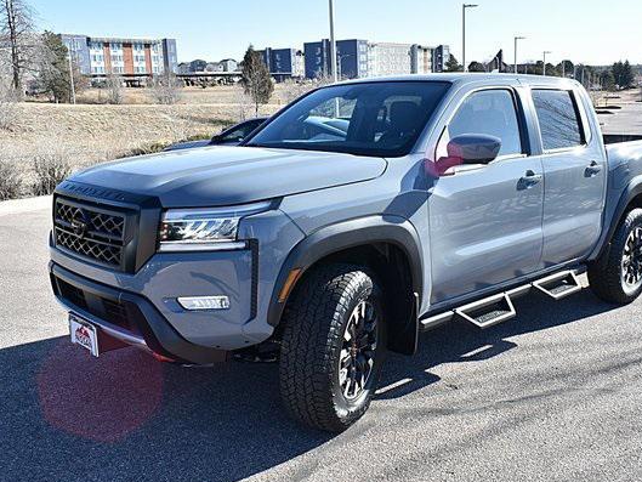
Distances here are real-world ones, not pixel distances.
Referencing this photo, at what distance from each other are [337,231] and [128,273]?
102cm

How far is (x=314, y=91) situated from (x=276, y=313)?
7.97 ft

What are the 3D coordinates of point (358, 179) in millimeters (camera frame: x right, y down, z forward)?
(197, -323, 3541)

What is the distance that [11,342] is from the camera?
5205mm

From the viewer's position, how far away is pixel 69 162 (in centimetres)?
1400

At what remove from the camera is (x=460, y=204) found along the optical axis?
13.0ft

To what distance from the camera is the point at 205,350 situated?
3.31m

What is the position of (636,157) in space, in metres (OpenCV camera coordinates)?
(2.60, -0.69, 5.50)

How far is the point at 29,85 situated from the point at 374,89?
7475cm

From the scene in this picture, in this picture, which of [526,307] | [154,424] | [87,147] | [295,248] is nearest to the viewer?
[295,248]

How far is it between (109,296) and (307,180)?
1109 millimetres

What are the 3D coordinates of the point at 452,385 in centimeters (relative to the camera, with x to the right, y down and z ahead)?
(82, 91, 426)

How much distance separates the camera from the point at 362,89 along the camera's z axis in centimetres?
466

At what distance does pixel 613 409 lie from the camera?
152 inches

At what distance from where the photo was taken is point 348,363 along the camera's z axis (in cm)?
367

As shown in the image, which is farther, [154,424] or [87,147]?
[87,147]

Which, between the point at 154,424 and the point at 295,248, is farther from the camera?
the point at 154,424

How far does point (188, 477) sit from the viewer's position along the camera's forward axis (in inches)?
130

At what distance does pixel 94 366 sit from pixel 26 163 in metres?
11.0

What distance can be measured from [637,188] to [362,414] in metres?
3.23

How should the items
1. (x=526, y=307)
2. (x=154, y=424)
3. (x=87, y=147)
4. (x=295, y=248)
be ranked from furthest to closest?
(x=87, y=147) → (x=526, y=307) → (x=154, y=424) → (x=295, y=248)

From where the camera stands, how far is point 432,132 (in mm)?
3941
